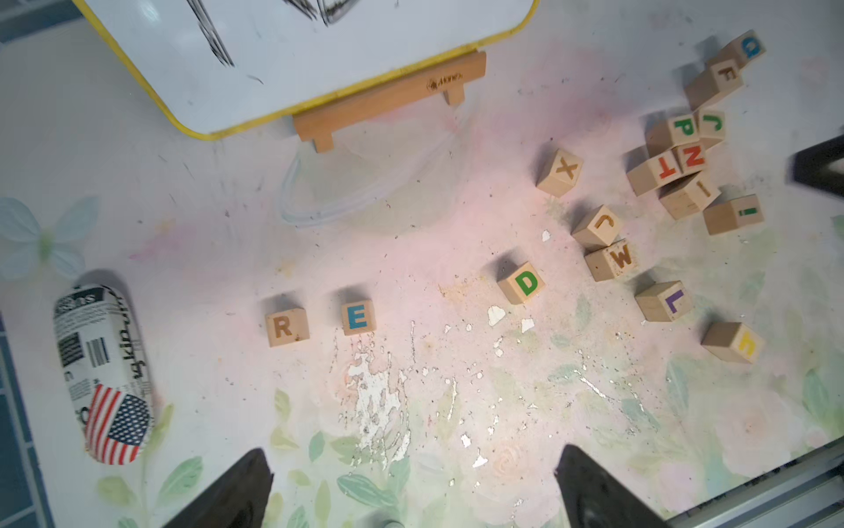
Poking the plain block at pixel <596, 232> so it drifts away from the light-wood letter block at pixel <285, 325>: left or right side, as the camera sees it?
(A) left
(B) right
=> A
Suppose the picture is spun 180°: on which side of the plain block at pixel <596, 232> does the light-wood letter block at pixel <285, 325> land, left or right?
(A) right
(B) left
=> A
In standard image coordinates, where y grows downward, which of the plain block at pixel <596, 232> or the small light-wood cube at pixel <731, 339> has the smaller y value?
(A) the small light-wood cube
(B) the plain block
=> B
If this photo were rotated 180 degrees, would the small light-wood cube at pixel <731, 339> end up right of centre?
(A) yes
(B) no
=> B
